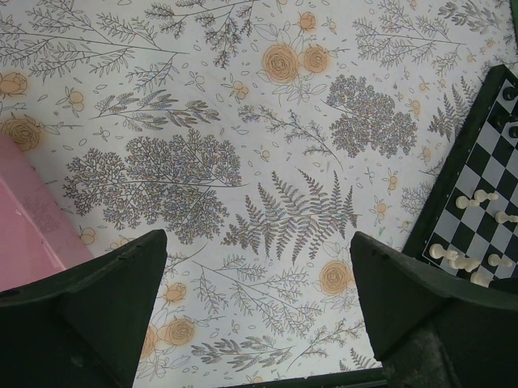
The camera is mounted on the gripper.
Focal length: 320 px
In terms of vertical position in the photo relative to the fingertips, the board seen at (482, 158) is further up.
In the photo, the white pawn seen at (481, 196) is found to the right of the gripper.
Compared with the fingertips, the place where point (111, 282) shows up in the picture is lower.
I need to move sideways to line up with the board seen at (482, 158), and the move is 0.283 m right.
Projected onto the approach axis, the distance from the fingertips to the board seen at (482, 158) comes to 0.215 m.
